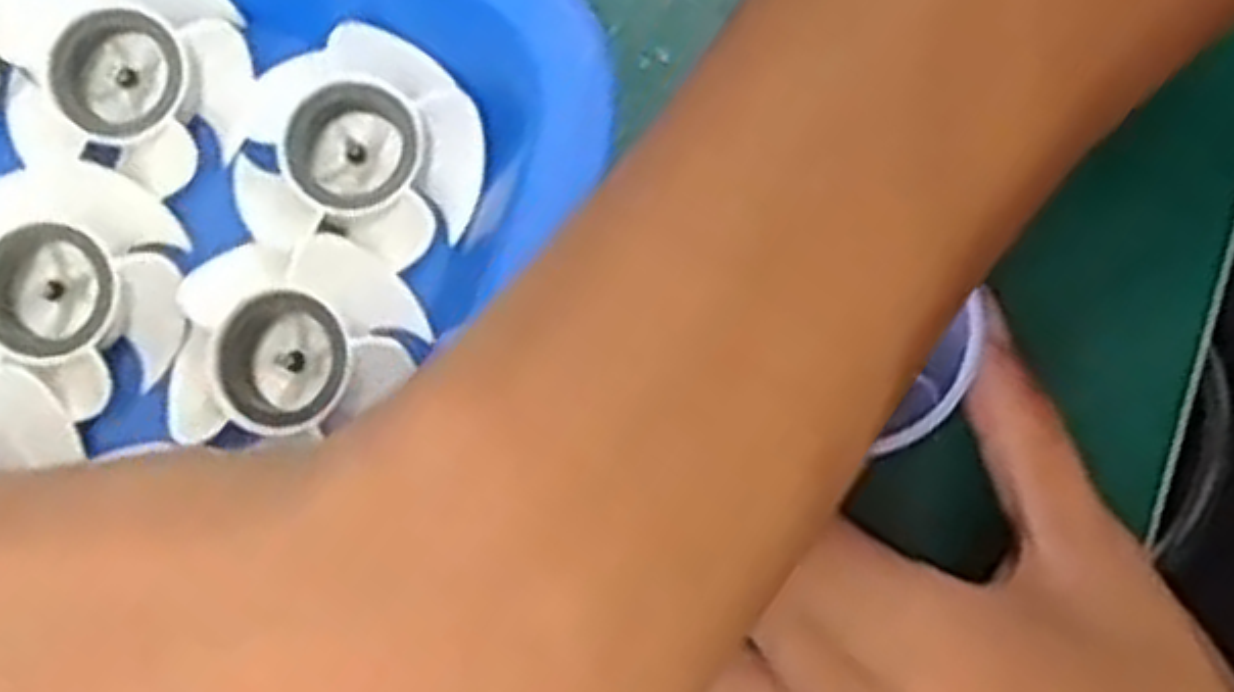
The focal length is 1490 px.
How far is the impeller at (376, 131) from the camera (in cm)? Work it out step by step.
Edges: (233, 162), (487, 162)
True size ≈ 4.5 cm
Size in pixels = 487 − 233 = 254 px
Depth = focal length × true size / size in pixels = 1490 × 4.5 / 254 = 26.4 cm
